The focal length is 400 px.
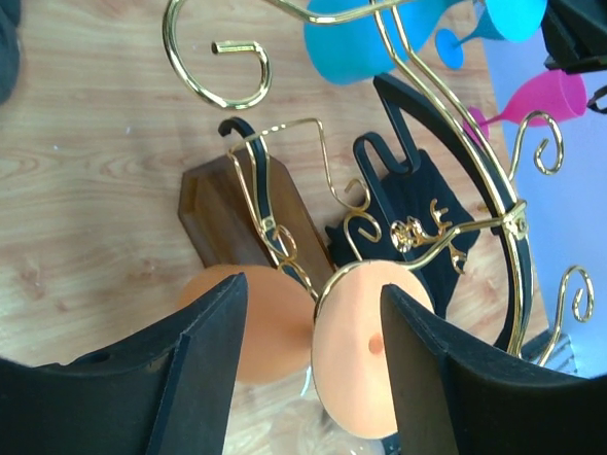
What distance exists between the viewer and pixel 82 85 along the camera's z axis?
0.377 m

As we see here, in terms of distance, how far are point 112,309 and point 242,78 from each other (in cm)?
28.8

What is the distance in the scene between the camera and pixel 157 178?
0.402m

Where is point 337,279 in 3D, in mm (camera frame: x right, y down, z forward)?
(14, 21, 165)

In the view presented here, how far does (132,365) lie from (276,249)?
36.1 cm

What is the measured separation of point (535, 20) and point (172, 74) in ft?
1.101

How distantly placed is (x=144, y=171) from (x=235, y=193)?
0.090 metres

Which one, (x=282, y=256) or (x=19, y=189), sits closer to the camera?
(x=19, y=189)

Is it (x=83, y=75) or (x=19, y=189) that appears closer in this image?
(x=19, y=189)

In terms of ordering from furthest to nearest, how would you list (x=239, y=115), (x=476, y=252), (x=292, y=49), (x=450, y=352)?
(x=476, y=252) > (x=292, y=49) > (x=239, y=115) > (x=450, y=352)

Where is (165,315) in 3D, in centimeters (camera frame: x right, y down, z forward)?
(-13.2, 8.4, 38.5)

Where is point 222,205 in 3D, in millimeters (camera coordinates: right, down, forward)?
(-81, -22, 409)

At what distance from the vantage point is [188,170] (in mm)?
416

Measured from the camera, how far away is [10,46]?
302 mm

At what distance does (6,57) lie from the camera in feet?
0.966

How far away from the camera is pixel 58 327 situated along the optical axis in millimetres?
337

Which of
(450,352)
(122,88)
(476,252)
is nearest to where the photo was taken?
(450,352)

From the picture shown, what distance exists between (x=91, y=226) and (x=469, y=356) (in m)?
0.363

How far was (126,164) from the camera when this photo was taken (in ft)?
1.270

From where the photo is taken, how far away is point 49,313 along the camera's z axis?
33.6cm

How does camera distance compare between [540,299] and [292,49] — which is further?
[540,299]

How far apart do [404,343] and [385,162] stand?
17.7 centimetres

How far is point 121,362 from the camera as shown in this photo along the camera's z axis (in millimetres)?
69
